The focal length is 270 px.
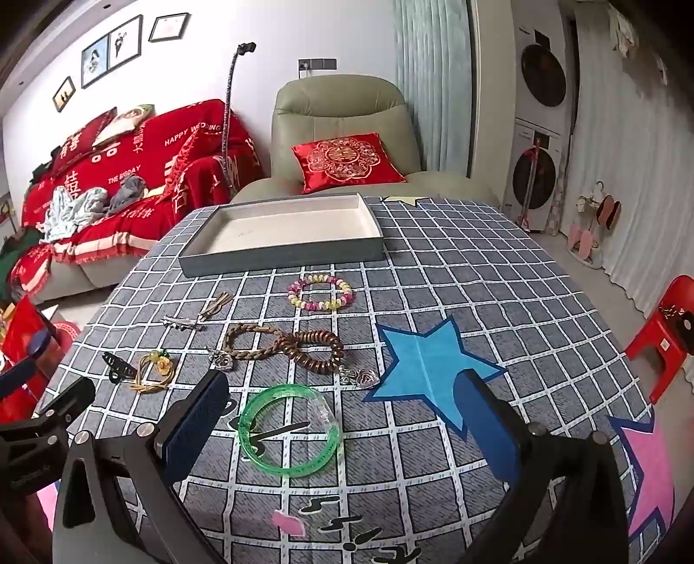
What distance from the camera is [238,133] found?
133.2 centimetres

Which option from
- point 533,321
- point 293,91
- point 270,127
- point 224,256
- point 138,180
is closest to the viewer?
point 533,321

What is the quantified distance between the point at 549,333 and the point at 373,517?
268mm

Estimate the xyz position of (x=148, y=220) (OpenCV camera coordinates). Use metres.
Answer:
(-0.849, -0.336, 0.929)

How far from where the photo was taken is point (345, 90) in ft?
3.604

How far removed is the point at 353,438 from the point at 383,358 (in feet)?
0.265

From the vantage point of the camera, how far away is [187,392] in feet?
0.659

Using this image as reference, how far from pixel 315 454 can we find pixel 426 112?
1553 millimetres

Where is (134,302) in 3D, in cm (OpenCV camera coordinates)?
(-30.3, 0.9, 30.9)

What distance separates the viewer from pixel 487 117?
939 millimetres

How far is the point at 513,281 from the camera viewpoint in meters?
0.317

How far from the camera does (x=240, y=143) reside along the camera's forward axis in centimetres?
133.5

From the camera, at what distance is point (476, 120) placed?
0.956m

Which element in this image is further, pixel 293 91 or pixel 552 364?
pixel 293 91

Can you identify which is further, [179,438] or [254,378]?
[254,378]

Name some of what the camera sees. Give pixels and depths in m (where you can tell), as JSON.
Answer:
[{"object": "black clip", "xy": [117, 367], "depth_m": 0.201}, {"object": "cream floor", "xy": [289, 225], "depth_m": 0.457}, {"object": "brown bead bracelet", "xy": [315, 349]}, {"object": "braided bracelet", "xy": [252, 341]}, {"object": "pastel bead bracelet", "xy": [320, 292]}, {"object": "yellow sunflower hair tie", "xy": [154, 369]}]

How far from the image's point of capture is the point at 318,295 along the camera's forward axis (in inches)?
11.95

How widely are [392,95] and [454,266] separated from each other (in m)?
1.337
